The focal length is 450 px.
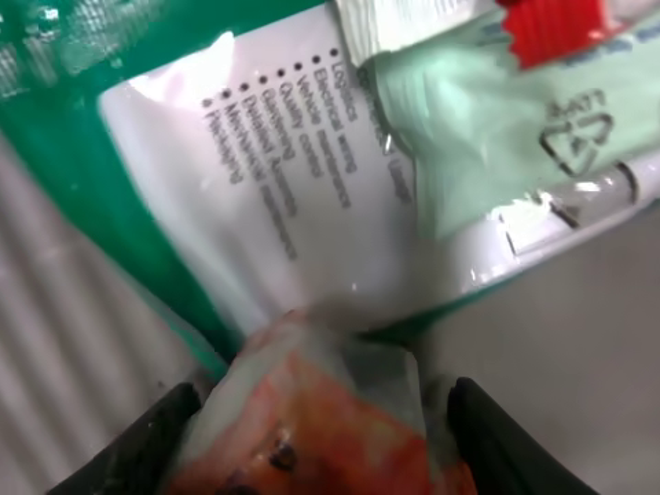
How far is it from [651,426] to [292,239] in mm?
105

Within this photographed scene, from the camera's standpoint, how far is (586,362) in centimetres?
10.8

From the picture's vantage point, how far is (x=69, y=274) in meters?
0.096

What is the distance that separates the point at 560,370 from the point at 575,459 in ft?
0.088

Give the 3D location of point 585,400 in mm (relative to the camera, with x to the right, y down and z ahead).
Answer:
(63, 38, 111)

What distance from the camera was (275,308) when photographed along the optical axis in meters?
0.088

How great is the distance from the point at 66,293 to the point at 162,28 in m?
0.060

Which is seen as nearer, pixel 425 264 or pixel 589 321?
pixel 425 264

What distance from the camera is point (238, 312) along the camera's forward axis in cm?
9.0

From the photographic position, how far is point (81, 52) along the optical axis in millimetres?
72

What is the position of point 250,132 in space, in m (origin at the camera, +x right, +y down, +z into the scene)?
(-0.014, -0.020, 0.078)

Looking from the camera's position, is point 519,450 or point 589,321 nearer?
point 519,450

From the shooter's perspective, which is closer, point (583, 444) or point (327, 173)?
point (327, 173)

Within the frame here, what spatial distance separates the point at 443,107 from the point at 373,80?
16mm

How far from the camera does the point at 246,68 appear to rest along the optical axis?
0.246 feet

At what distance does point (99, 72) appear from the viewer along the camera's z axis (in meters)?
0.073

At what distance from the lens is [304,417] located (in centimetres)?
6.5
